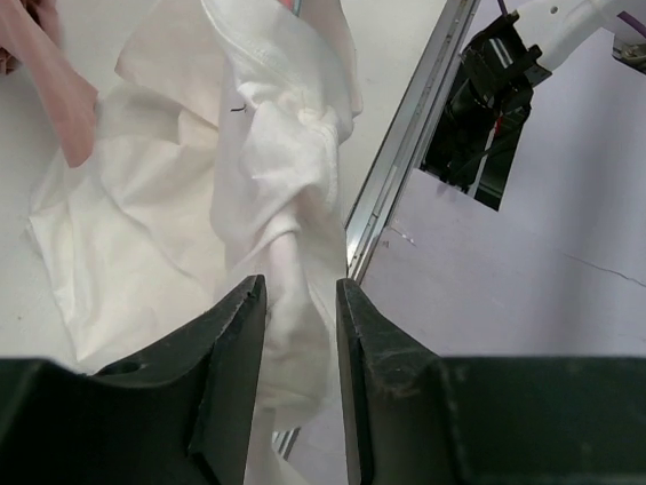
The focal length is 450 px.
point (435, 219) depth (from camera): 21 in
point (300, 459) observed depth: 17 in
camera depth of point (358, 160): 22 in
closer one (point (46, 338), point (600, 208)): Point (46, 338)
camera depth of point (81, 145): 16 in
